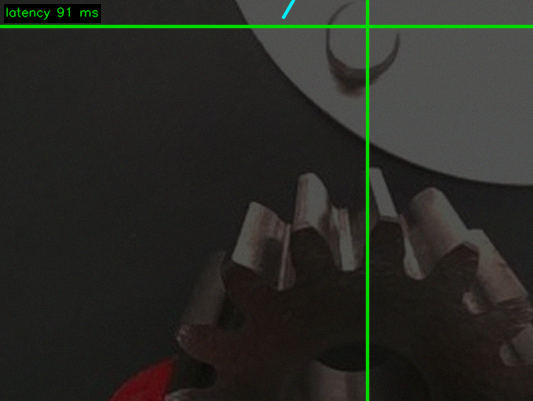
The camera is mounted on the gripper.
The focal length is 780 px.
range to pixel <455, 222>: 8.3 cm.
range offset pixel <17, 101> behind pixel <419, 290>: 10.1 cm.
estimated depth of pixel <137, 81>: 17.4 cm.
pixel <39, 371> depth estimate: 18.5 cm.
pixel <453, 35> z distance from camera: 16.2 cm.
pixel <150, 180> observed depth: 17.6 cm.
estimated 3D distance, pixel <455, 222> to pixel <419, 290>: 1.1 cm.
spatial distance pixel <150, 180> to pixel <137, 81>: 2.2 cm.
